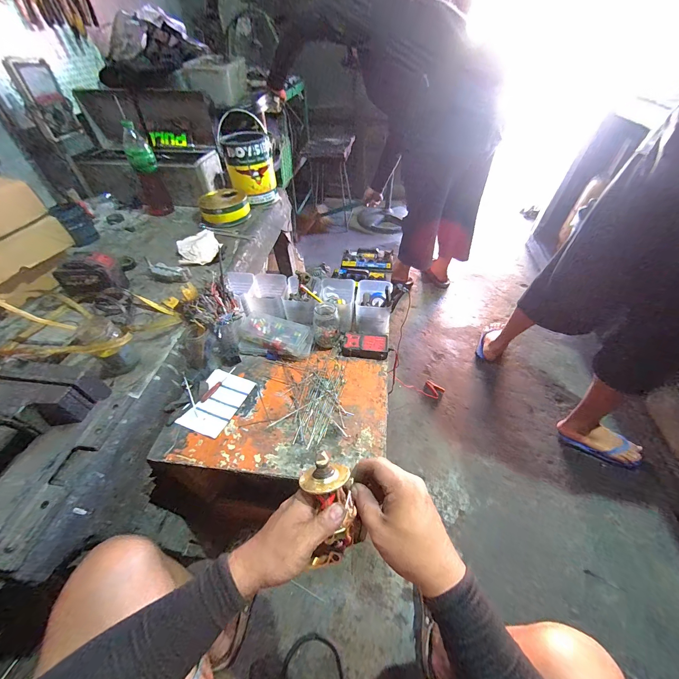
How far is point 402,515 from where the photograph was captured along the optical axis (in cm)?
31.1

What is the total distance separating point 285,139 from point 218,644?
202.9cm

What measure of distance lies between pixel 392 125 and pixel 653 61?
5.196 ft

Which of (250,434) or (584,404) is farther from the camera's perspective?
(584,404)

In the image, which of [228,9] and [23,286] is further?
[228,9]

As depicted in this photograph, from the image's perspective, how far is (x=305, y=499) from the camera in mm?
380

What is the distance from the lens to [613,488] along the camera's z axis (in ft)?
3.099

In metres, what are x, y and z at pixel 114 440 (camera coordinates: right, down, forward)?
(-0.380, 0.170, 0.498)

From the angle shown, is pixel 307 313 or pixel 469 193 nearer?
pixel 307 313

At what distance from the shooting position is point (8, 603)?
2.011 feet

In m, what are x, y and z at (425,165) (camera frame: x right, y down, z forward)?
(0.394, -0.791, 1.345)

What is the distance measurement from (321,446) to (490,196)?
249.1cm

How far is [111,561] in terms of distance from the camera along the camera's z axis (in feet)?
1.248

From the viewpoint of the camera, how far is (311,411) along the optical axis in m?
0.598

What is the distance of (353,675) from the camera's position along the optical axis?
0.675 meters

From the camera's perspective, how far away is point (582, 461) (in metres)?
0.999

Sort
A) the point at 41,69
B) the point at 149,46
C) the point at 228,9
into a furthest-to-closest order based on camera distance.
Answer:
1. the point at 228,9
2. the point at 149,46
3. the point at 41,69

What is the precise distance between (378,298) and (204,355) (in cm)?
43.1

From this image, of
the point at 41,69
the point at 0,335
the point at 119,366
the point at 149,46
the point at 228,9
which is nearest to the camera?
the point at 119,366

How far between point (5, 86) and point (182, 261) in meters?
0.726

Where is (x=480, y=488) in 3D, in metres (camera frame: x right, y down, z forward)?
(0.451, 0.475, 0.938)

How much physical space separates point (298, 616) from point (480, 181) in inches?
64.04

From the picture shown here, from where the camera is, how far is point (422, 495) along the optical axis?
32.9 cm
